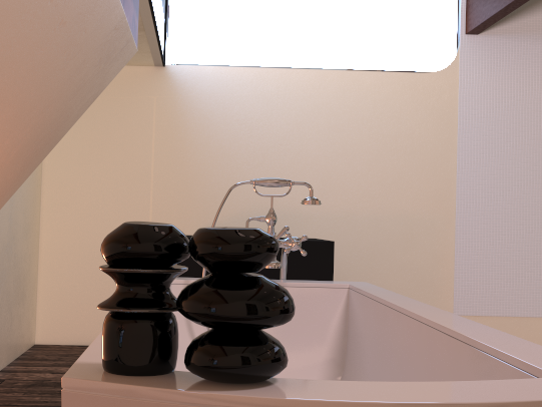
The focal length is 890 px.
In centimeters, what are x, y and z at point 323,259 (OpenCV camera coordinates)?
(29, 31, 496)

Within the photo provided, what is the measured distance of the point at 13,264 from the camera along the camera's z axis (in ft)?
16.8

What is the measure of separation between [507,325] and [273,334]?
351cm

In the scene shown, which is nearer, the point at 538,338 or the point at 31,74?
the point at 31,74

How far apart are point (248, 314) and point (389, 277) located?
16.7 feet

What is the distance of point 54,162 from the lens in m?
5.94

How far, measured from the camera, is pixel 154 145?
6.00 m

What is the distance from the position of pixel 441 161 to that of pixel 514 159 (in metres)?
0.51

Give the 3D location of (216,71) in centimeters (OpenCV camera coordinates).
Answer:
(-37, -90, 606)

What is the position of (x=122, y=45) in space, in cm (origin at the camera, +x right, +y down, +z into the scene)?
(-55, -59, 328)

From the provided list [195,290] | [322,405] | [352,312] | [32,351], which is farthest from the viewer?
[32,351]

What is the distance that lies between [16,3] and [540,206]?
4880 mm

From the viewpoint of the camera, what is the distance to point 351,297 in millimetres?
3090

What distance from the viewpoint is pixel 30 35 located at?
2.25 metres

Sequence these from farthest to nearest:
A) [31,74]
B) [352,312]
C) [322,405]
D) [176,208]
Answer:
[176,208]
[352,312]
[31,74]
[322,405]

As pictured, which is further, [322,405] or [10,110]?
[10,110]

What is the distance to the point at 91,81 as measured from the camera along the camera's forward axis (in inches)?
128

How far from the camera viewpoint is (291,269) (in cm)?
494

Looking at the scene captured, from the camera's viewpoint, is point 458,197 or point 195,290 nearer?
point 195,290

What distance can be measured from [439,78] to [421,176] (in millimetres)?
692

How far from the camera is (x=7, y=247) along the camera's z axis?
4928 mm

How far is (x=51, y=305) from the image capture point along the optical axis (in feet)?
19.4

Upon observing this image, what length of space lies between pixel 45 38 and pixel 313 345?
140 centimetres
